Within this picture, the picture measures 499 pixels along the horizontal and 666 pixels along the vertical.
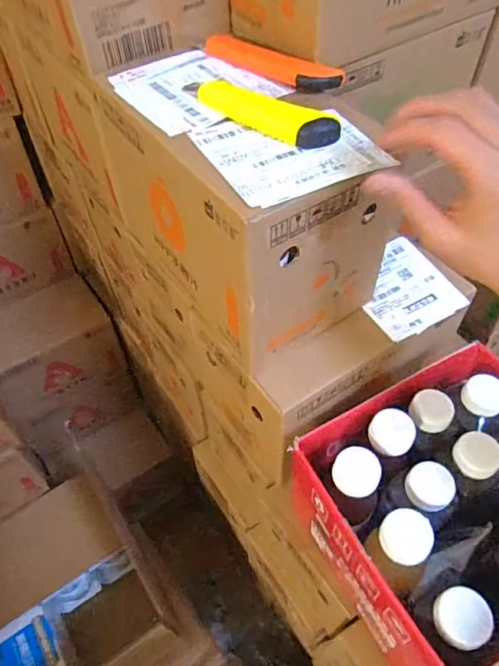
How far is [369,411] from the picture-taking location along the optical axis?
0.475 metres

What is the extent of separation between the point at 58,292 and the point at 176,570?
75.1 centimetres

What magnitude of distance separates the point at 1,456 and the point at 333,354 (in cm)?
63.6

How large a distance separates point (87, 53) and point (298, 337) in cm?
33.2

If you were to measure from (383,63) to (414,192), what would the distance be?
27.2 cm

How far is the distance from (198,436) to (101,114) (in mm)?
517

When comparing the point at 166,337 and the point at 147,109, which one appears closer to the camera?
the point at 147,109

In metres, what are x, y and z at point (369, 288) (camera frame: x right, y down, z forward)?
(0.125, -0.046, 0.518)

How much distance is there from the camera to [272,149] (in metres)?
0.383

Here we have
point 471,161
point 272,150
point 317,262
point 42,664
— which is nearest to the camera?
point 471,161

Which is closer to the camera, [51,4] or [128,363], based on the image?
[51,4]

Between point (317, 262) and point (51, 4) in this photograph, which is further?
point (51, 4)

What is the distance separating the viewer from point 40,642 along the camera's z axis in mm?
843

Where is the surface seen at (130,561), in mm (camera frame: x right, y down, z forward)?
(-246, 472, 1027)

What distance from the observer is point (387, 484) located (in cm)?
47.3

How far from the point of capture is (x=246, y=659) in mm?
1237

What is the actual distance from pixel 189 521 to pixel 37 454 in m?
0.435

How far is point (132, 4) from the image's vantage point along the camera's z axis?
463mm

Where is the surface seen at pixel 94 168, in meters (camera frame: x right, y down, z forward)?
(-0.195, -0.208, 0.625)

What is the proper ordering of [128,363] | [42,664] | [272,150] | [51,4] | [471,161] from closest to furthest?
[471,161], [272,150], [51,4], [42,664], [128,363]

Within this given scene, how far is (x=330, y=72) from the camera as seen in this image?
44.0 cm

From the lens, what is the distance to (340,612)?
0.547 m

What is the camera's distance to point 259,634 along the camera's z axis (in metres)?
1.268
